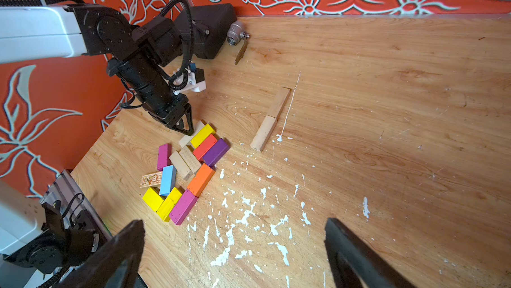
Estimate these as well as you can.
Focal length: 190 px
1. When shrinking the frame from the right edge only, which survives the crop longest, the plain wood block near [269, 121] or the yellow block near [170, 201]?
the yellow block
2. Suppose the plain wood block near [269, 121] stays put and the yellow block near [170, 201] gets nudged away from it. Seen from the camera, does the yellow block near [170, 201] slide left or right?
left
